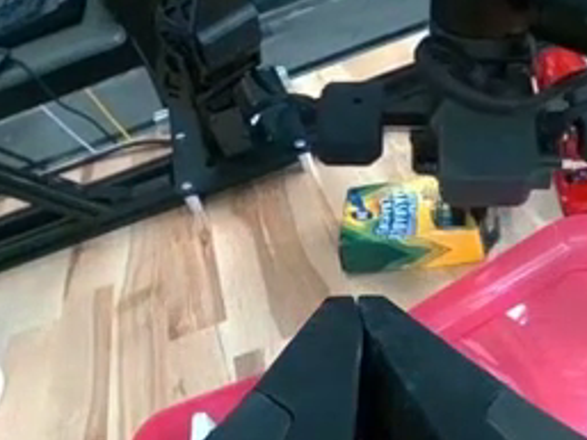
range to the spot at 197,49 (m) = 0.583
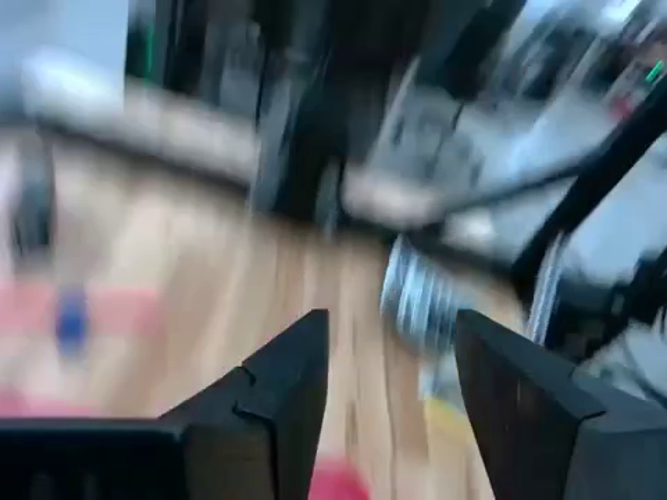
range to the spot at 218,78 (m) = 2.364
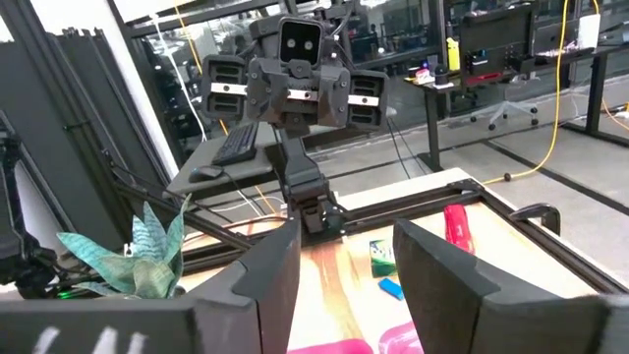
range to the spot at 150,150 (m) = 3.152
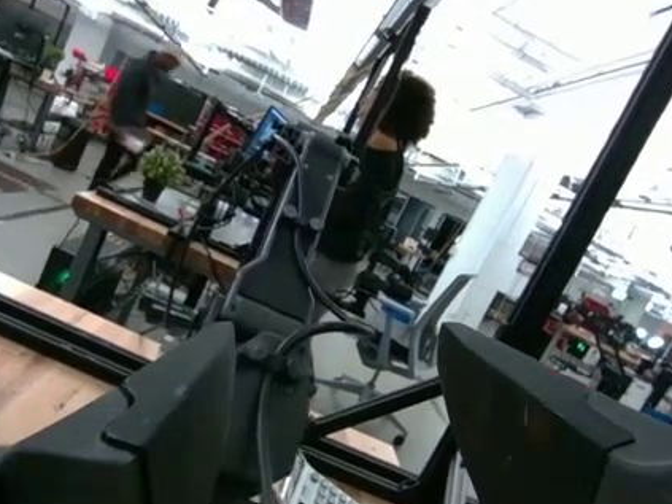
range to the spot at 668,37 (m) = 0.664
